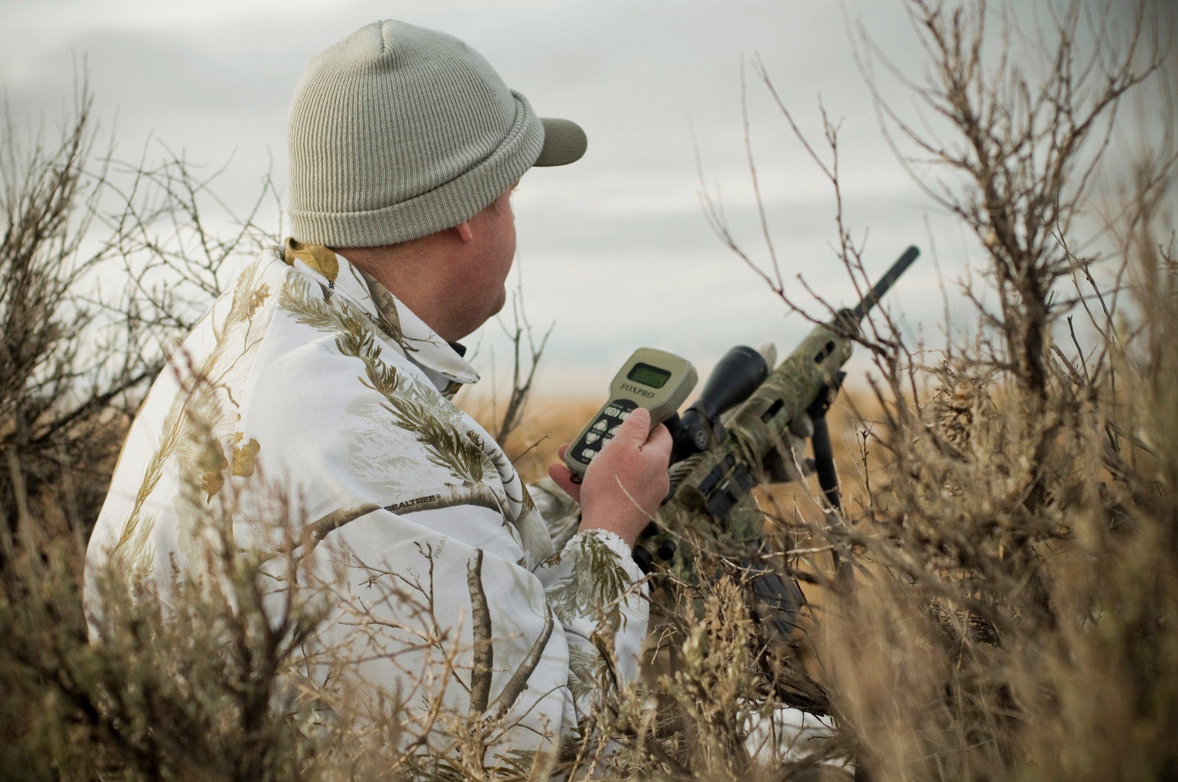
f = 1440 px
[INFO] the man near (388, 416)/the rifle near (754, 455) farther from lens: The rifle.
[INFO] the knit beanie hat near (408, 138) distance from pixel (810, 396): 0.62 metres.
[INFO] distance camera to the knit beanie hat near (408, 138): 1.35 metres.
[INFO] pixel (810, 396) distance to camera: 1.72 metres.
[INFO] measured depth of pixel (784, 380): 1.70 metres.
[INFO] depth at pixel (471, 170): 1.37 metres.
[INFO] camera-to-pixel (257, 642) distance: 0.96 metres.
